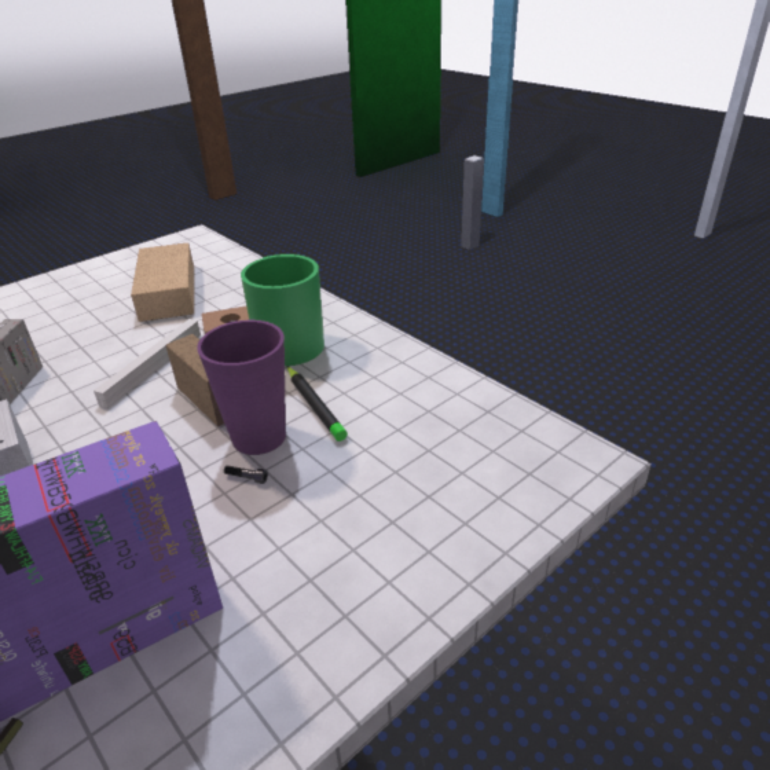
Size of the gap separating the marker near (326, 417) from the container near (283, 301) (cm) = 0.9
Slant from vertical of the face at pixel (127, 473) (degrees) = 90
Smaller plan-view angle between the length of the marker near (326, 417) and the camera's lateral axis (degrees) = 61
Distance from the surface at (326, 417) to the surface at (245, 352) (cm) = 9.4
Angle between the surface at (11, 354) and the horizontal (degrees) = 90
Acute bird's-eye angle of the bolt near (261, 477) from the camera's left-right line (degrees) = 16
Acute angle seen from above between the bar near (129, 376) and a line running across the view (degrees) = 66
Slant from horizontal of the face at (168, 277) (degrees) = 0
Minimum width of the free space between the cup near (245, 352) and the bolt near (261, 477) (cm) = 2.3
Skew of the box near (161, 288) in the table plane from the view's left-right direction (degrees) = 76
